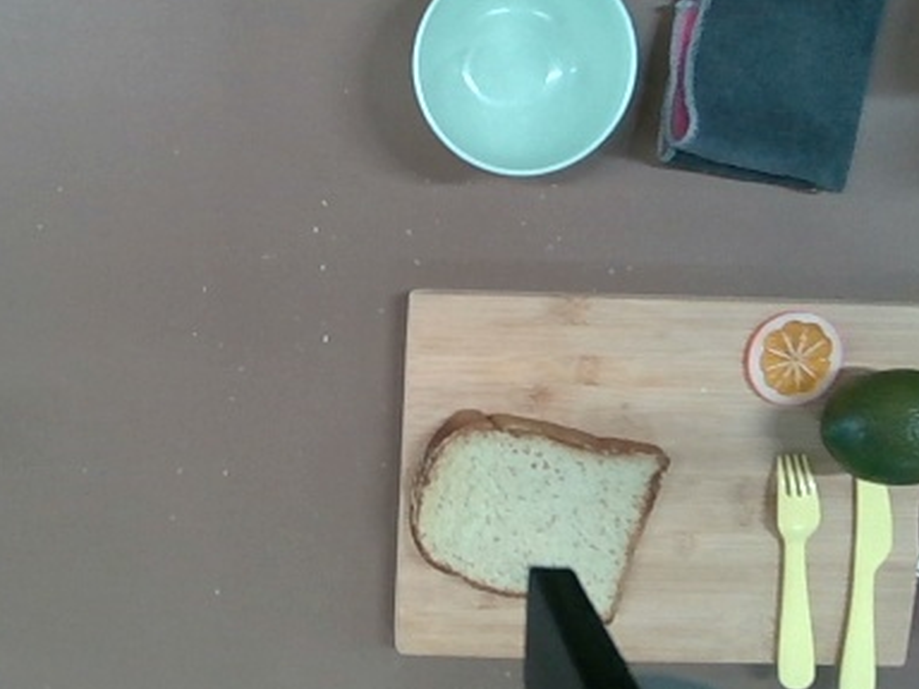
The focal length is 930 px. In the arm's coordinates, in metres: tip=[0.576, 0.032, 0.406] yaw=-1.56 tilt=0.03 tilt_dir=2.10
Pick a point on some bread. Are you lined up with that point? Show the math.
Bread: at (513, 496)
Spot straight below the gripper: (318, 260)
Offset right in the picture ≈ 0.115 m
Offset up in the picture ≈ -0.140 m
Picture right, in the arm's axes = (cos(yaw), sin(yaw)) = (cos(-1.56), sin(-1.56)) = (0.011, -1.000)
Picture up, in the arm's axes = (-sin(yaw), cos(yaw)) = (1.000, 0.011)
Move = offset right × picture right + offset up × picture up = 0.115 × (0.011, -1.000) + (-0.140) × (1.000, 0.011) = (-0.139, -0.117) m
Goal = tip + move = (0.576, 0.032) + (-0.139, -0.117) = (0.437, -0.085) m
Distance to move = √((-0.139)² + (-0.117)²) = 0.182 m
Lined up (within 0.02 m)? 0.182 ≥ 0.02, so no
